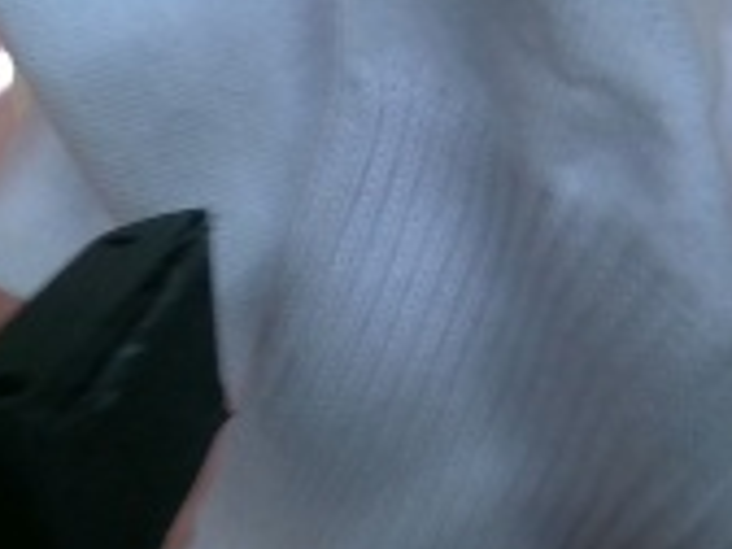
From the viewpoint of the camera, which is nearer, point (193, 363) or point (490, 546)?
point (193, 363)

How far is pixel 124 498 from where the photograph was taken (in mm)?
75

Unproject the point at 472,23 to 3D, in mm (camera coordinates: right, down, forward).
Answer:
(11, -25, 94)

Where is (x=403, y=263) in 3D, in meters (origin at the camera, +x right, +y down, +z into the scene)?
(0.004, -0.001, 0.105)

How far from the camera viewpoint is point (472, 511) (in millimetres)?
114

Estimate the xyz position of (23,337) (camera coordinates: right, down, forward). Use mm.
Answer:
(-25, 5, 74)

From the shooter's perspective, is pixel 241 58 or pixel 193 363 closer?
pixel 193 363

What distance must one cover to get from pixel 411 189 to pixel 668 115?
31mm

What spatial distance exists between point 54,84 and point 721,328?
0.078 metres

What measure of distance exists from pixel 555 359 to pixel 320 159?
0.111 feet

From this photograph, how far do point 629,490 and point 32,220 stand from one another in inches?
3.41

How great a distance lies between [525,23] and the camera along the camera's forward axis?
0.280 ft

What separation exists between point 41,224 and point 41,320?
62 mm

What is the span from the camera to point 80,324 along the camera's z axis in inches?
2.96

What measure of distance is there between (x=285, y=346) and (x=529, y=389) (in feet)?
0.092

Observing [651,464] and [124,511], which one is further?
[651,464]

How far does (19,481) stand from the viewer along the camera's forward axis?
2.59 inches

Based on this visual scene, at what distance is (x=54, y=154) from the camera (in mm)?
137

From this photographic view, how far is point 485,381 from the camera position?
107mm

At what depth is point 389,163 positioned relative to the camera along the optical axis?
10.2 centimetres

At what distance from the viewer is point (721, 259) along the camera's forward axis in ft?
0.285
